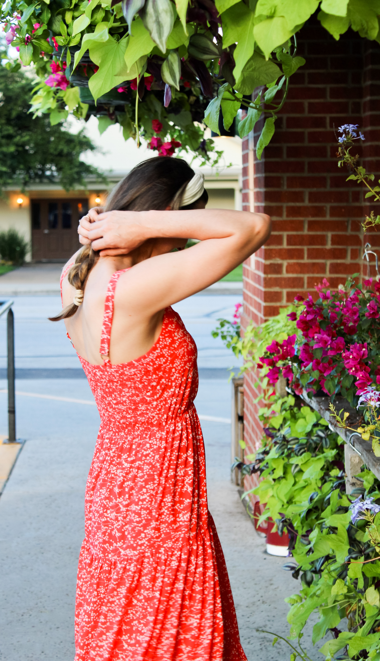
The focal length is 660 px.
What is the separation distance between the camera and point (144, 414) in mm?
1803

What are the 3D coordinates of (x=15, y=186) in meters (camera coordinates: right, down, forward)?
(-7.65, -6.33, 29.02)

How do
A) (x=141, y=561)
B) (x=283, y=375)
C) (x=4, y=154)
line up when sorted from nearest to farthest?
(x=141, y=561), (x=283, y=375), (x=4, y=154)

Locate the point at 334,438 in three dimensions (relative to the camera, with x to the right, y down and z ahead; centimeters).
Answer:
(63, 47, 288)

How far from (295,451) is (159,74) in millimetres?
1869

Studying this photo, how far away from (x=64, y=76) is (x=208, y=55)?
2.52m

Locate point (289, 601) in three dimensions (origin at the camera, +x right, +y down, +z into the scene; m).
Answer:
(0.37, 1.01, 2.46)

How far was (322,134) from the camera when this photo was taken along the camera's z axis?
11.8 feet

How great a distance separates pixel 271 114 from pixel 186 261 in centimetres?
231

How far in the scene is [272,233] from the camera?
3.61m

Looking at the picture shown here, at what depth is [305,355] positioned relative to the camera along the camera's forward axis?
2.38 meters

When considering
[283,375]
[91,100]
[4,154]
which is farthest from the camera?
[4,154]

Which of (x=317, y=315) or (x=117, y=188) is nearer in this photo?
(x=117, y=188)

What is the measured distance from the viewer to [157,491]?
180 centimetres

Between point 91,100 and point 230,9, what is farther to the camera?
point 91,100

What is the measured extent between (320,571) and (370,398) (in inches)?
36.2

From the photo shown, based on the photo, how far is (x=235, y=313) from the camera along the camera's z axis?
5238mm

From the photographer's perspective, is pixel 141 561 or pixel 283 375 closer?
pixel 141 561

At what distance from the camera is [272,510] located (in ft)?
9.85

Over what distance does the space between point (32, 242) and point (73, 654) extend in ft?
98.7

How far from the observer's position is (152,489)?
179cm

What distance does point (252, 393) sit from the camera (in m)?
4.11

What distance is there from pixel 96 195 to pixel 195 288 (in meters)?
29.8
